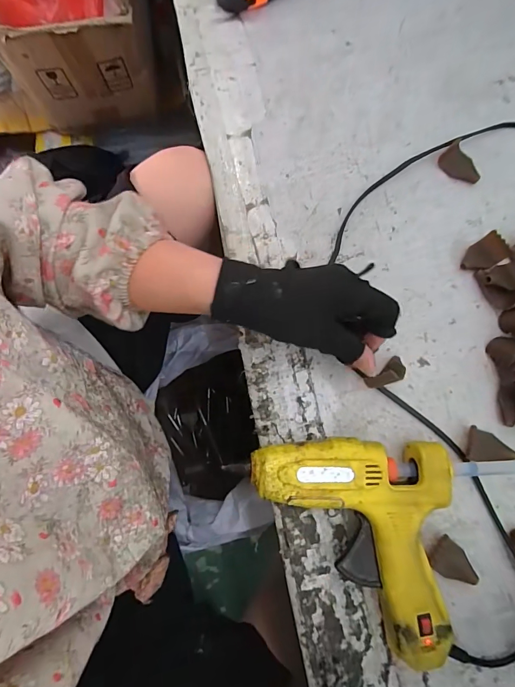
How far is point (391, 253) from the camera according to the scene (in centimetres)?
36.2

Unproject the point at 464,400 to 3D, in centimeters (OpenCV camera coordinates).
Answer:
(18.4, 5.1, 33.5)

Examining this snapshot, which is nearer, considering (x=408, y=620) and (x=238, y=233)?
(x=408, y=620)

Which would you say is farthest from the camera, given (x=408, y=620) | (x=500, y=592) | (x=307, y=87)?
(x=307, y=87)

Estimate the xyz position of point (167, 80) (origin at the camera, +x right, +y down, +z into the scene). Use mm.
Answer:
(-179, -526, 752)

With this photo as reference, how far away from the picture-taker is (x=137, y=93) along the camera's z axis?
2.169 ft

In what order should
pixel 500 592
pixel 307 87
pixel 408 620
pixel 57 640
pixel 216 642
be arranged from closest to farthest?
pixel 57 640
pixel 408 620
pixel 500 592
pixel 216 642
pixel 307 87

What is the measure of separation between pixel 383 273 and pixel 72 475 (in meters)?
0.31

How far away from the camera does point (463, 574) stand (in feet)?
1.01

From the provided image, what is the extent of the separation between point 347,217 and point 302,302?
0.14 meters

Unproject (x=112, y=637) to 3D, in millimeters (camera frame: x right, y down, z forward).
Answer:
(-135, 274, 351)

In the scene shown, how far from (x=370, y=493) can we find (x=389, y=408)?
81mm

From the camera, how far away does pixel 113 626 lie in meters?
0.36

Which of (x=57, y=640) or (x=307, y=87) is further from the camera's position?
(x=307, y=87)

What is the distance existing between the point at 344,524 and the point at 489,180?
35.6cm

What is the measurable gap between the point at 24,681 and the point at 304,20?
0.59m

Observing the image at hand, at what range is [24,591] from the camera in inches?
6.71

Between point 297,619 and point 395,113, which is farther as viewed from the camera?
point 395,113

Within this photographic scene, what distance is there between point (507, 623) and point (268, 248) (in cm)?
37.5

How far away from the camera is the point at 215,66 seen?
15.25 inches

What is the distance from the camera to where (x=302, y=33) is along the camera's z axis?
16.08 inches

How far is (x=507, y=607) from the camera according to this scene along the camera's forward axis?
308 millimetres

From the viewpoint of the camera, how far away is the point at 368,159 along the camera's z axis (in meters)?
0.38
